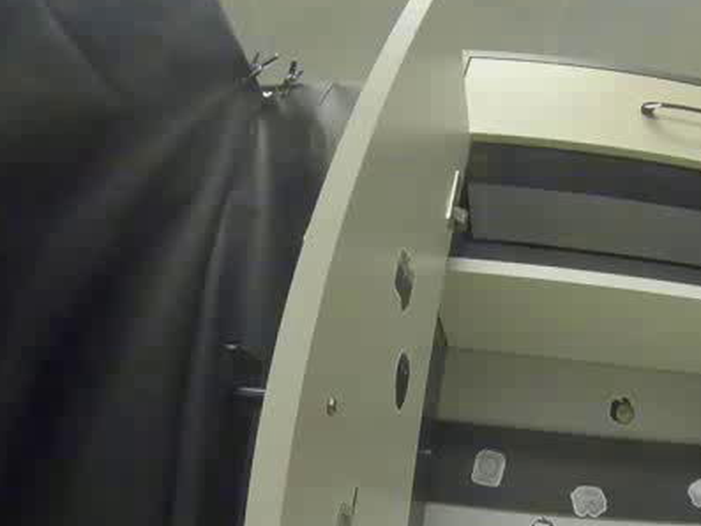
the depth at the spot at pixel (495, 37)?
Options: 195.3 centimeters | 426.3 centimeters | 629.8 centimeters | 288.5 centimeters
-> 195.3 centimeters
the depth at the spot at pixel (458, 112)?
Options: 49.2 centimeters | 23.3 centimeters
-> 49.2 centimeters
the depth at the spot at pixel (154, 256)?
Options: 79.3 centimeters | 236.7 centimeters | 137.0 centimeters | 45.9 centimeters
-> 79.3 centimeters
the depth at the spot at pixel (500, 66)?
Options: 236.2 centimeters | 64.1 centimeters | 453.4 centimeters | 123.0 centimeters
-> 64.1 centimeters
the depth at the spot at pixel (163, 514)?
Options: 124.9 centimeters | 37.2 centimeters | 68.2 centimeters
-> 68.2 centimeters
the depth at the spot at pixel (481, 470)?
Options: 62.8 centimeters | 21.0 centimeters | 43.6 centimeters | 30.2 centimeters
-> 62.8 centimeters
